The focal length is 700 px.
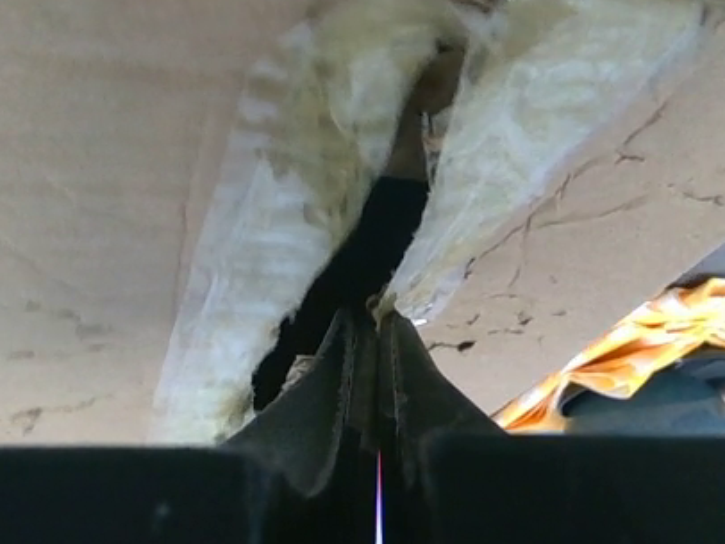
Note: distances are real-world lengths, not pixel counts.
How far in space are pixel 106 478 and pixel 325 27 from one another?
2.34 inches

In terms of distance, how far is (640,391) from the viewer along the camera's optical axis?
1.666ft

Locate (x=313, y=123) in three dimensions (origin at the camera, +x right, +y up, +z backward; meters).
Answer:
(-0.007, 0.020, -0.093)

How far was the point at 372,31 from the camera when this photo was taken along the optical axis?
0.264 feet

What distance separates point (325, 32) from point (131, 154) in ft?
0.107

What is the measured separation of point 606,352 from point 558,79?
41.2 cm

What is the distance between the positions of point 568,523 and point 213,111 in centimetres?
7.1

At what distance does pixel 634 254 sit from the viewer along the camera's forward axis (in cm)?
14.4

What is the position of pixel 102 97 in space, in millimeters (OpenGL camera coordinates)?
(-31, 21, -84)

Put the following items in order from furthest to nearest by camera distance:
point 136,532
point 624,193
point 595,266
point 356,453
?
point 595,266
point 624,193
point 356,453
point 136,532

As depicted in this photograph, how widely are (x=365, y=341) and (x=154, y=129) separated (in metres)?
0.051

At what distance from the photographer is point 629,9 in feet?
0.270

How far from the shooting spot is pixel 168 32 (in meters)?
0.077

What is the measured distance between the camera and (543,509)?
0.032 metres

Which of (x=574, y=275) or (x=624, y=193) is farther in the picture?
(x=574, y=275)

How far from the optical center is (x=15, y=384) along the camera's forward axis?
0.510 ft

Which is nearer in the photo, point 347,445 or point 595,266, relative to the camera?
point 347,445

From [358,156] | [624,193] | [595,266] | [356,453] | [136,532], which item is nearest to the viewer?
[136,532]

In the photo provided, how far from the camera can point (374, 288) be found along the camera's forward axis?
137mm

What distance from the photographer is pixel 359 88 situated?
0.088 m

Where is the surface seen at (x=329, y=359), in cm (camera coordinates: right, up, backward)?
(-0.5, -1.3, -11.0)
